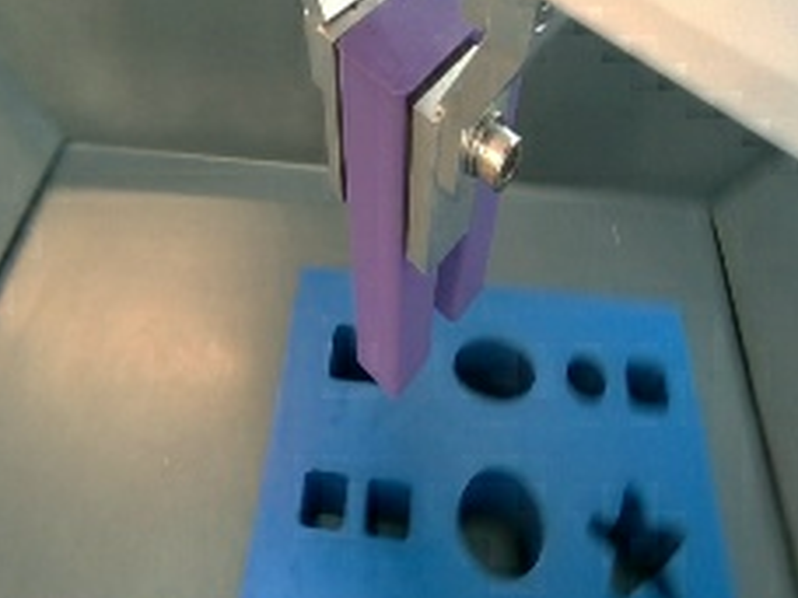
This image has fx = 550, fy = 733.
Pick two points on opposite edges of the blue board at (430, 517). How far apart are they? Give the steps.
Actual size ~ 22.7 cm
Opposite edges: (257, 517), (715, 517)
Size in the image = 715 - 257 = 458 px
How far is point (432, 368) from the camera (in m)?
0.307
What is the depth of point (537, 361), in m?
0.308
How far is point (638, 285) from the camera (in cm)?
39.1
